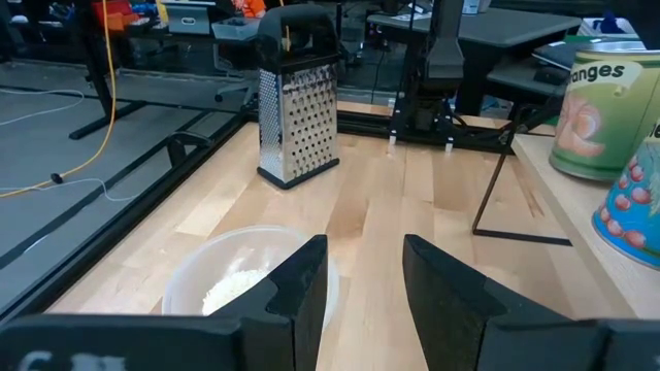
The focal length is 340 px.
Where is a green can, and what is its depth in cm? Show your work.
Position in the image: (599, 103)
Opposite edges: (593, 180), (629, 41)
Size in the image = √((629 - 593)² + (180 - 41)²) = 144 px
Real size ≈ 11.0 cm
Distance from the camera = focal length × real size / size in the image = 340 × 11.0 / 144 = 26.0 cm
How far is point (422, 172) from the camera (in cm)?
56.6
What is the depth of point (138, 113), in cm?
284.8
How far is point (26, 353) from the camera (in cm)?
3.7
